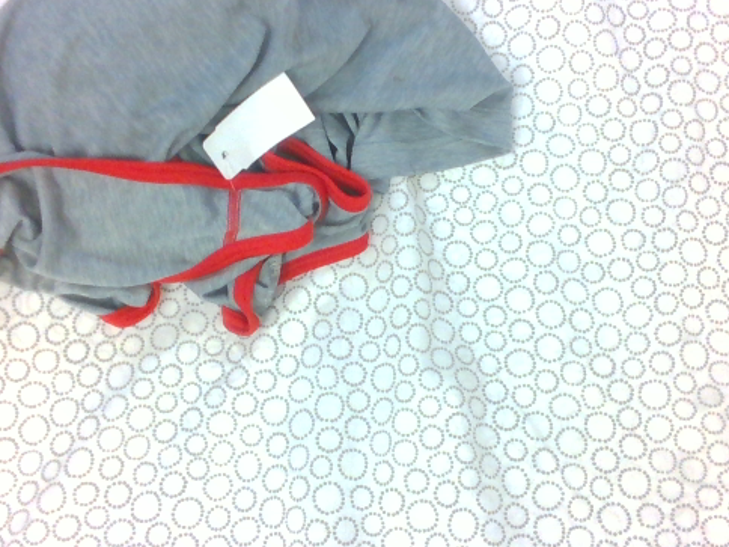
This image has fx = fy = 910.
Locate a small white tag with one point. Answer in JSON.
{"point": [255, 125]}

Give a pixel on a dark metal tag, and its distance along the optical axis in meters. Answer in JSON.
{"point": null, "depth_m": null}

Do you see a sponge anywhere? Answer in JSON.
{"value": false}

